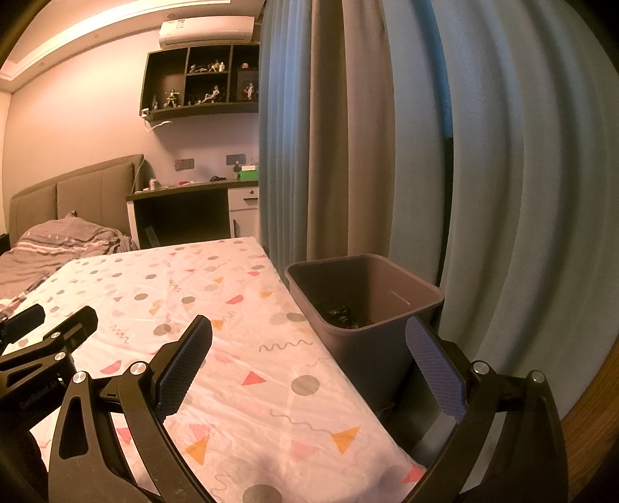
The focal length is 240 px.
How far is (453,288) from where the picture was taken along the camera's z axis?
322 millimetres

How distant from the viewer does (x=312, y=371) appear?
0.266 meters

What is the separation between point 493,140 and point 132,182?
6.716 feet

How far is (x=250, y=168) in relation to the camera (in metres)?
1.762

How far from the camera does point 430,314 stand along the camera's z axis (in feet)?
1.128

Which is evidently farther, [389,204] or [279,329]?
[389,204]

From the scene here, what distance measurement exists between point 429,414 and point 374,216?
1.491 feet

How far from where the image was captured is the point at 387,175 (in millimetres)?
480

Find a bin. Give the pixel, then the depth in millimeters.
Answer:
[371, 305], 556 millimeters

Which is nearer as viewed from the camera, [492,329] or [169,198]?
[492,329]

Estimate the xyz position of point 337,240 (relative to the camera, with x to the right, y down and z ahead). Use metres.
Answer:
(0.078, -0.034, 0.638)

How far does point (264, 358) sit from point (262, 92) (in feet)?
4.651

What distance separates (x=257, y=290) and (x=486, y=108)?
1.637 ft

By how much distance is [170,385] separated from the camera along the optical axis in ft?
0.215

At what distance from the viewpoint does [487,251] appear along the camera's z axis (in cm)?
26.6

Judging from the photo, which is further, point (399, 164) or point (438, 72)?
point (399, 164)

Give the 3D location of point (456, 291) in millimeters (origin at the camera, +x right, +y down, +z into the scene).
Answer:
(227, 58, 316)

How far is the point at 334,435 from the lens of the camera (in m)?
0.180

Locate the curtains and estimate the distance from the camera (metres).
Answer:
(484, 154), 0.241 metres
